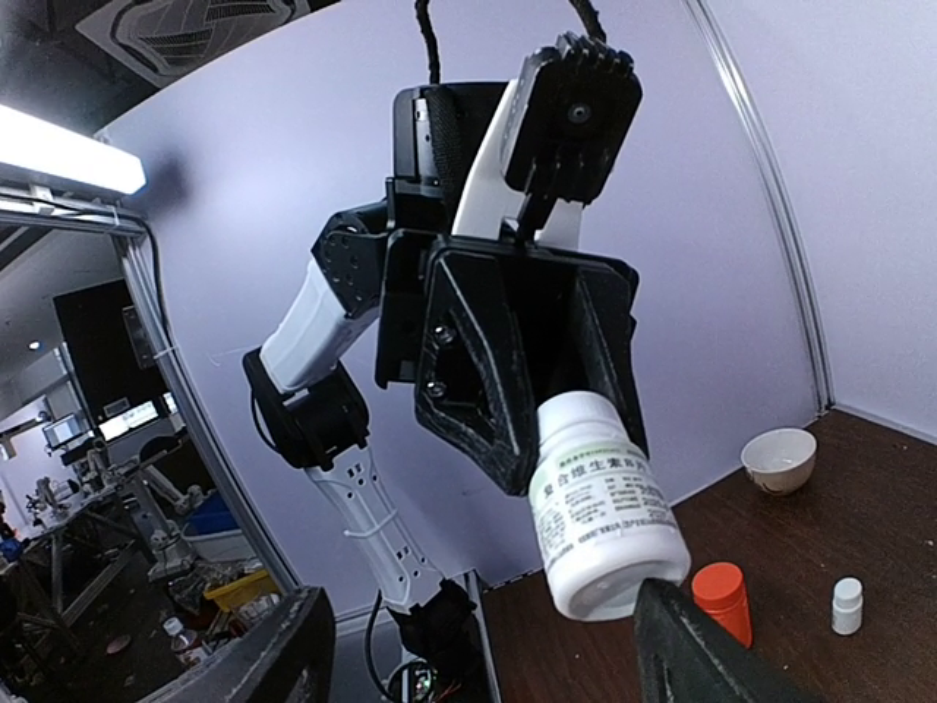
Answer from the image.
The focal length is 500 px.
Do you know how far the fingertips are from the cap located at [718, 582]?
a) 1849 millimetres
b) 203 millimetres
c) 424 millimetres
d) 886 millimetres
c

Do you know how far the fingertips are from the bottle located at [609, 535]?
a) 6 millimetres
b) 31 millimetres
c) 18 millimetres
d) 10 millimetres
b

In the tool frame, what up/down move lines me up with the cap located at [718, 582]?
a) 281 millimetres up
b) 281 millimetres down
b

